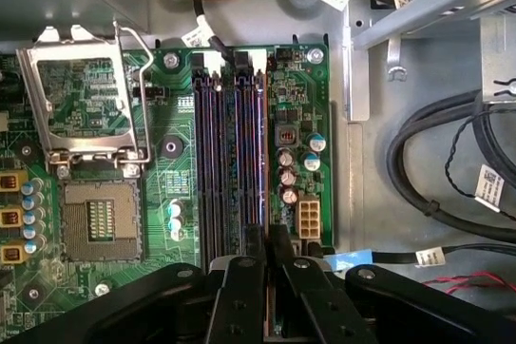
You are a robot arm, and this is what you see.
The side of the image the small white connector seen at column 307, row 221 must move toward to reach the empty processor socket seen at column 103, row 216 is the left.
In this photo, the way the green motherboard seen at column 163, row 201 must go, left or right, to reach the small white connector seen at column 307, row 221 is right.
